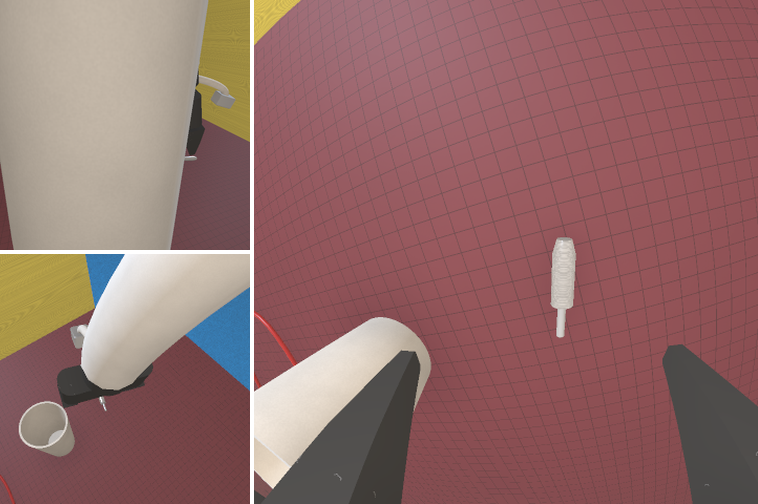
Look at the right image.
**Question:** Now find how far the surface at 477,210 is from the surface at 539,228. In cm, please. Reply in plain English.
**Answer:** The distance of the surface at 539,228 from the surface at 477,210 is about 3.0cm.

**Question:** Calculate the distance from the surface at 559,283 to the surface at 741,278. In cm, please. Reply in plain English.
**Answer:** The Euclidean distance from the surface at 559,283 to the surface at 741,278 measures 10.2cm.

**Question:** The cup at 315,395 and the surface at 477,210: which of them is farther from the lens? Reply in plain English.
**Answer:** Out of the cup at 315,395 and the surface at 477,210, the one further from the camera is the surface at 477,210.

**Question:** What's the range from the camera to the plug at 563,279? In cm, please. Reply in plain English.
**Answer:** In this image, the depth of the plug at 563,279 is roughly 13.1cm.

